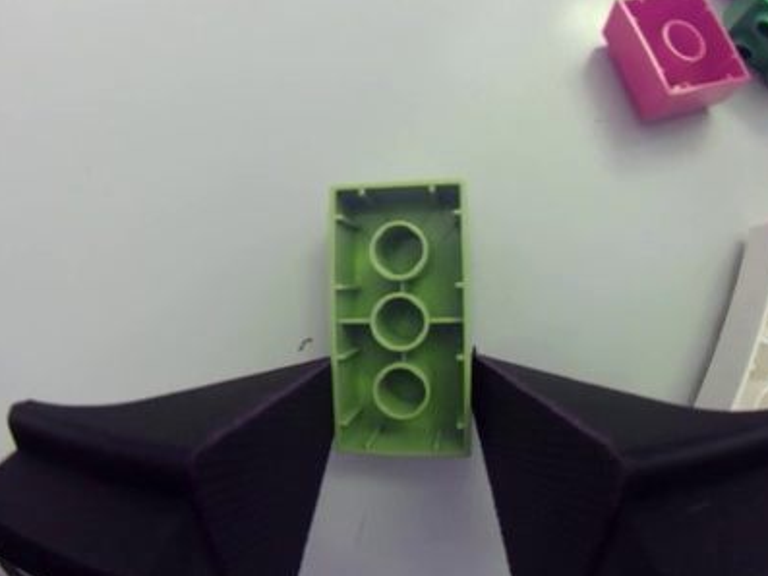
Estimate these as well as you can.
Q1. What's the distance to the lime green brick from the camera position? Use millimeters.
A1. 99

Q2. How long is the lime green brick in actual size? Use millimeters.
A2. 62

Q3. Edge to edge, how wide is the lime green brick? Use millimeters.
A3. 30

